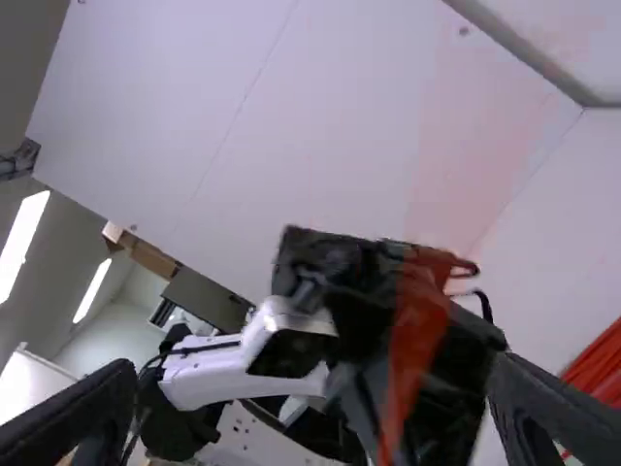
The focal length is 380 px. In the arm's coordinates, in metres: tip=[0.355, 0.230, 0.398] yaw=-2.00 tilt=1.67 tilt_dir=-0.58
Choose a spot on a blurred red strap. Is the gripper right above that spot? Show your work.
Blurred red strap: at (417, 321)
Going straight down, the gripper lands: right of the picture
Gap right in the picture ≈ -0.001 m
Gap up in the picture ≈ 0.100 m
Picture right, in the arm's axes = (cos(yaw), sin(yaw)) = (cos(-2.00), sin(-2.00)) = (-0.416, -0.909)
Picture up, in the arm's axes = (-sin(yaw), cos(yaw)) = (0.909, -0.416)
Move = gap right × picture right + gap up × picture up = -0.001 × (-0.416, -0.909) + 0.100 × (0.909, -0.416) = (0.091, -0.041) m
Goal = tip + move = (0.355, 0.230) + (0.091, -0.041) = (0.446, 0.189) m
Length of the move = √(0.091² + (-0.041)²) = 0.100 m
Lined up (within 0.02 m)? 0.100 ≥ 0.02, so no
